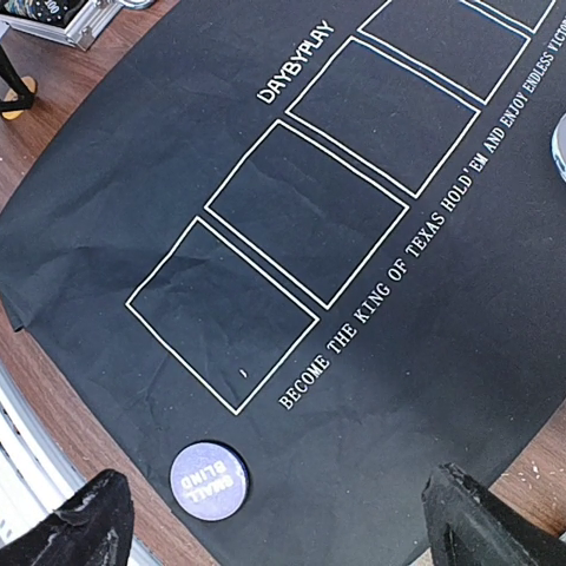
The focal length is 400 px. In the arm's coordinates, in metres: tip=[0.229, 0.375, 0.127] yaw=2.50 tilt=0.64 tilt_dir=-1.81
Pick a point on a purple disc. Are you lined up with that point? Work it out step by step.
Purple disc: at (208, 474)
Spot straight below the gripper: (336, 420)
Offset right in the picture ~ -0.073 m
Offset up in the picture ~ -0.034 m
Picture right, in the arm's axes = (cos(yaw), sin(yaw)) = (cos(2.50), sin(2.50)) = (-0.801, 0.598)
Picture up, in the arm's axes = (-sin(yaw), cos(yaw)) = (-0.598, -0.801)
Move = offset right * picture right + offset up * picture up = -0.073 * (-0.801, 0.598) + (-0.034) * (-0.598, -0.801) = (0.079, -0.016) m
New position = tip + move = (0.229, 0.375) + (0.079, -0.016) = (0.308, 0.359) m
Length of the move = sqrt(0.079**2 + (-0.016)**2) = 0.081 m
Lined up (within 0.02 m)? 0.081 >= 0.02, so no
